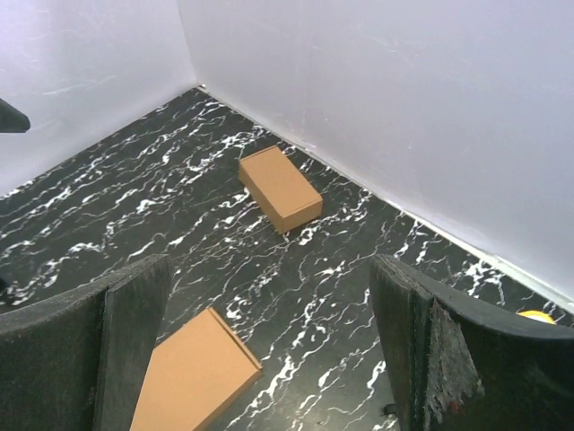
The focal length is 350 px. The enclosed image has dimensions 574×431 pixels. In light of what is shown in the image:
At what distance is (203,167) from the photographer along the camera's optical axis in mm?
809

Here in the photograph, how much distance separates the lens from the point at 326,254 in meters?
0.669

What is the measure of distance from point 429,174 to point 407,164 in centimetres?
4.5

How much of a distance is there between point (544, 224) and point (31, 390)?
69.3 centimetres

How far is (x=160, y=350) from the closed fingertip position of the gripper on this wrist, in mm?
464

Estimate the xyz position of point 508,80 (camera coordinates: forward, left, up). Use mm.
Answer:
(487, -308, 193)

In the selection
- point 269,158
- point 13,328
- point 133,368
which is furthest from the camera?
point 269,158

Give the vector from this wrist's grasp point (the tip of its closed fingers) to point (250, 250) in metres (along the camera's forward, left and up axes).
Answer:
(0.528, 0.063, -0.043)

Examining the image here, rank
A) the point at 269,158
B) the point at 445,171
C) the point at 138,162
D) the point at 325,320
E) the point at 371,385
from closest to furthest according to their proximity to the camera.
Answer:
1. the point at 371,385
2. the point at 325,320
3. the point at 445,171
4. the point at 269,158
5. the point at 138,162

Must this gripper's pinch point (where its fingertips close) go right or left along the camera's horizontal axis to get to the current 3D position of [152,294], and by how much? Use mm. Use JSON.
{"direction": "left", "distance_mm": 42}

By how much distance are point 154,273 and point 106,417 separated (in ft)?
0.165

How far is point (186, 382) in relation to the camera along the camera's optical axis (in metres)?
0.506

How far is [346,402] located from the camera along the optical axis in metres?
0.517

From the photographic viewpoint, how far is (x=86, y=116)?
2.767ft

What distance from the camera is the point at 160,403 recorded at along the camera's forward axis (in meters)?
0.490

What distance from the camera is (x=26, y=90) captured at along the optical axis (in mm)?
721

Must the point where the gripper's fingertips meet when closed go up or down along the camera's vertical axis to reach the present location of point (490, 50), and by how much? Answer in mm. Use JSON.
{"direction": "up", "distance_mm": 248}

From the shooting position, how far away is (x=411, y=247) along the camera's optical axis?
67.7cm

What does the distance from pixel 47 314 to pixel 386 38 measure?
62.0 cm

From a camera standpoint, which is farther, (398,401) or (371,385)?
(371,385)

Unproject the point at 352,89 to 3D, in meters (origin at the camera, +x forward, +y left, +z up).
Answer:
(0.671, -0.123, 0.247)

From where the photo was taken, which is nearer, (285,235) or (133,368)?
(133,368)

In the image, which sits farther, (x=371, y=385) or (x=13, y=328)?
(x=371, y=385)

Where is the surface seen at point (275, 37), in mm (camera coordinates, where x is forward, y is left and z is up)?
(721, 25, 372)

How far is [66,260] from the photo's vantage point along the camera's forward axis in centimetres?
66.6

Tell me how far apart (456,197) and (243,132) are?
51.2 cm

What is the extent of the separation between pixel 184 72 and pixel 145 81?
119 millimetres
